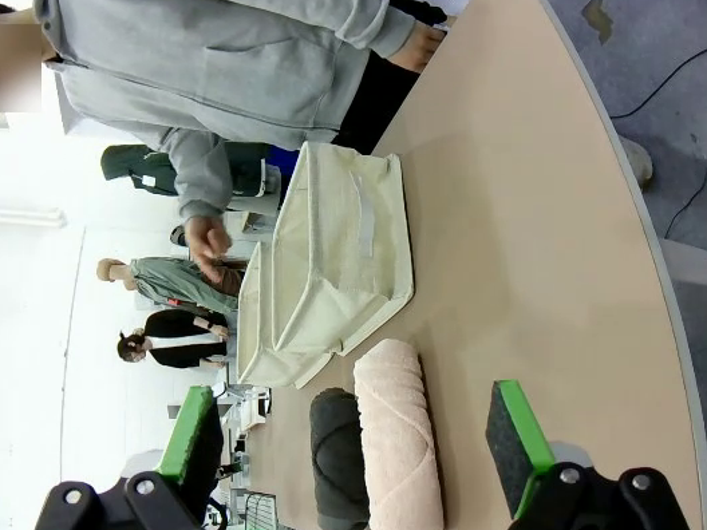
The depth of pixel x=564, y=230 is 13.9 inches.
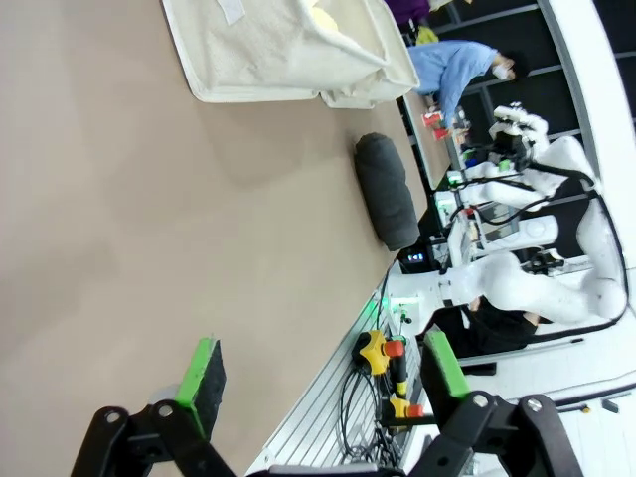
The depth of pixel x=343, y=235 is 20.9 inches.
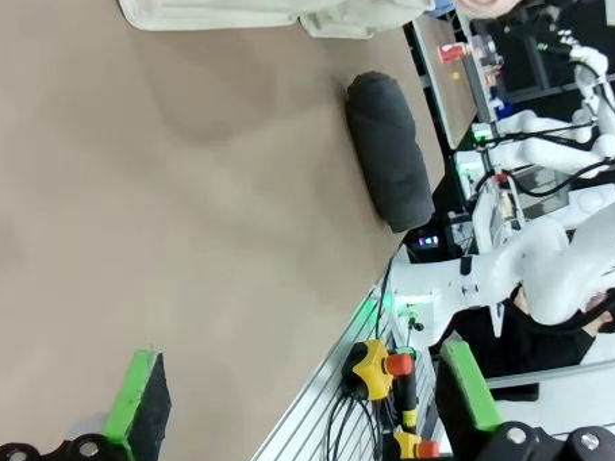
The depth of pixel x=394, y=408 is 35.6 inches.
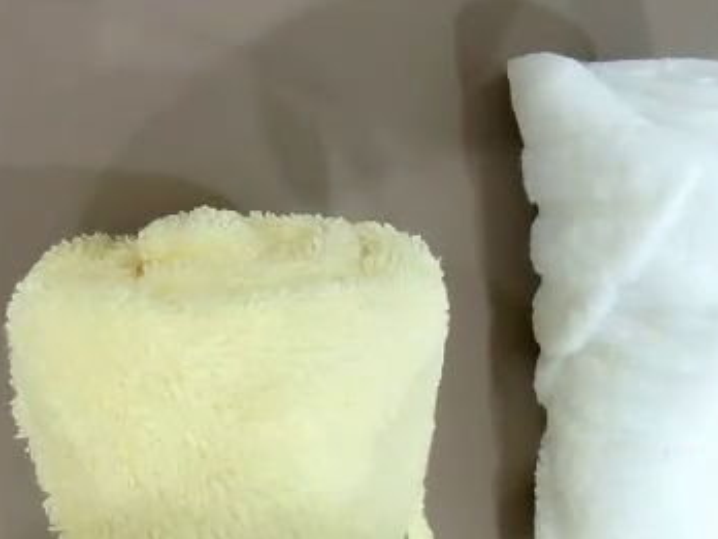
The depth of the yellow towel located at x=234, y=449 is 3.7 inches.
